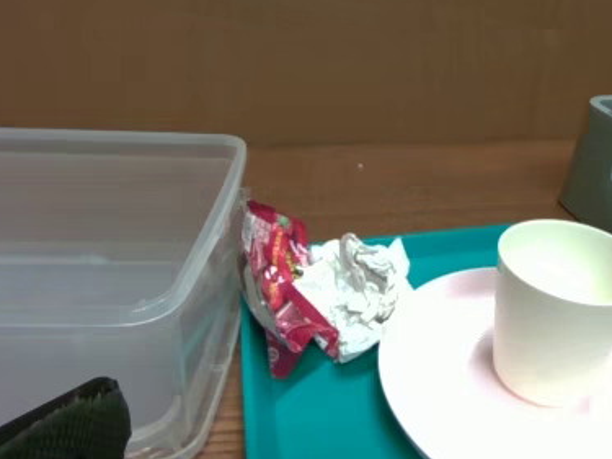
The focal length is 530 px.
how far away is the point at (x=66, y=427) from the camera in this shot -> 84 mm
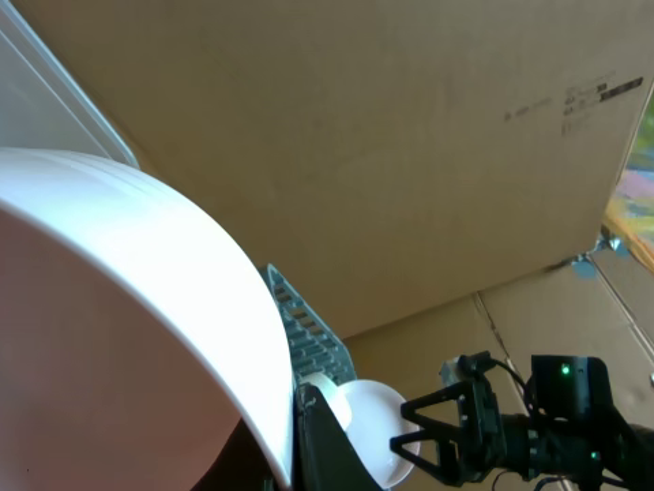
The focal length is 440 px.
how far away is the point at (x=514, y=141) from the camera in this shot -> 800 mm
